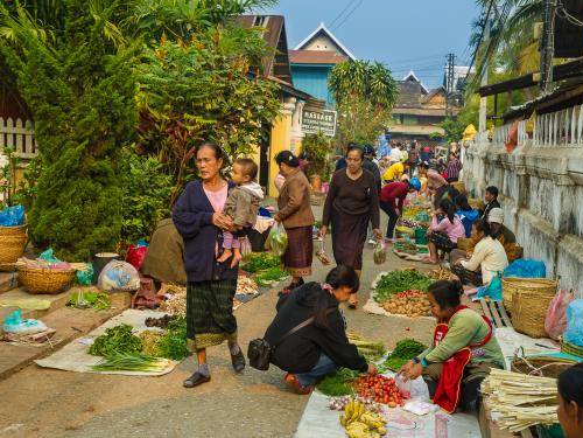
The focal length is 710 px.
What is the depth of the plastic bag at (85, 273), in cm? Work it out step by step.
Edge pixels: (86, 263), (86, 285)
Physical size ~ 26.6 cm
Size in pixels = 285 - 263 = 22 px
Depth = focal length * physical size / size in pixels = 710 * 26.6 / 22 = 858.5 cm
